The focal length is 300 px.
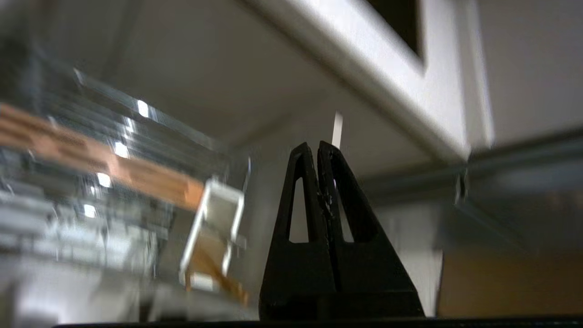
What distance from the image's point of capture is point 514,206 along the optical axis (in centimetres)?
60.1
